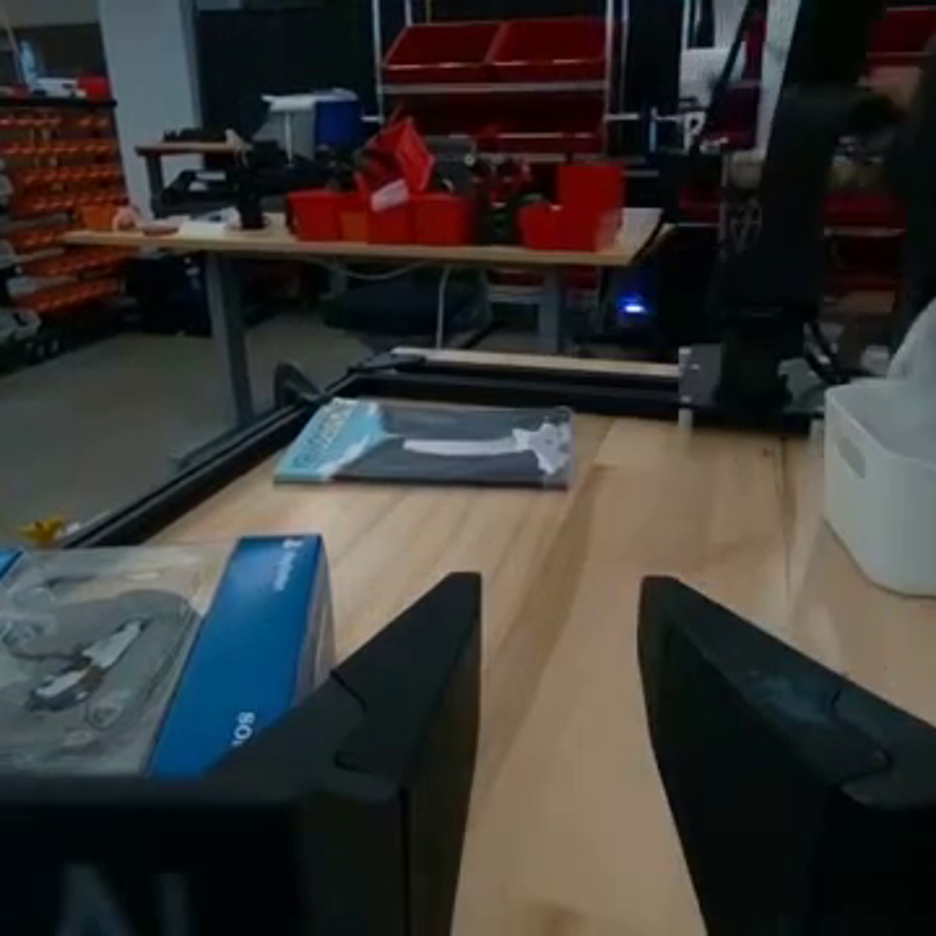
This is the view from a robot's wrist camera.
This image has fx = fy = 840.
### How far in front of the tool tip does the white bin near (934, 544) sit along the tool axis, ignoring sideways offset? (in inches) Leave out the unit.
12.4

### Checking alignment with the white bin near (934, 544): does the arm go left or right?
right

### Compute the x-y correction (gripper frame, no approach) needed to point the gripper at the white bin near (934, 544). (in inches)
right 8.8; down 5.2

